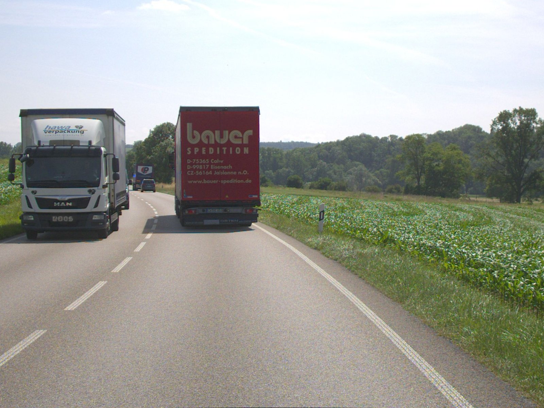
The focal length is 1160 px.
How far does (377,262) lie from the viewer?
776 inches

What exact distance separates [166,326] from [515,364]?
4.23 meters

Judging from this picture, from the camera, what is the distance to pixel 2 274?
19.2 metres

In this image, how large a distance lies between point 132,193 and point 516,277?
53.4 feet

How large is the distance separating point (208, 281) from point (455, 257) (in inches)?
403

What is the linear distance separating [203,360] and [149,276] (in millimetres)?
8854

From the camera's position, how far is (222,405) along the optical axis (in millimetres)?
7925

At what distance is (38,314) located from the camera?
1350cm

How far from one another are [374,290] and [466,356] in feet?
20.0

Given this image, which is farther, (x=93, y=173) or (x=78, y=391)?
(x=93, y=173)

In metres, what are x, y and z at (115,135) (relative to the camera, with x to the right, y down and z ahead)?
(-4.44, -1.93, 33.09)

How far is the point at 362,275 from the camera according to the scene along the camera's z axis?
62.7ft

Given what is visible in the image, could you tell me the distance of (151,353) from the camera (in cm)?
1041

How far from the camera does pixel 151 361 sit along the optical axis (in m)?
9.94

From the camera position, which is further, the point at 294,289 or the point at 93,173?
the point at 93,173

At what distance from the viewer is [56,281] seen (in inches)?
713

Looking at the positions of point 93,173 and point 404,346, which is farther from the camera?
point 93,173

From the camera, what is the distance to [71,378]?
9.00 meters

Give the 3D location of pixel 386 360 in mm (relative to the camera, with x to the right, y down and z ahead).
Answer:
(998, 1359, 10219)

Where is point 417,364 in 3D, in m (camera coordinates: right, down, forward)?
(1.23, 1.35, 9.86)

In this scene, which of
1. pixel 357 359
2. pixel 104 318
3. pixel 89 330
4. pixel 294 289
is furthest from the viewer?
pixel 294 289

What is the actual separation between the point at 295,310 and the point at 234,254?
10.4 metres

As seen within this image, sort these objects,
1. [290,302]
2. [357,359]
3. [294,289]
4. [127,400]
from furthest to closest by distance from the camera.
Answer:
1. [294,289]
2. [290,302]
3. [357,359]
4. [127,400]
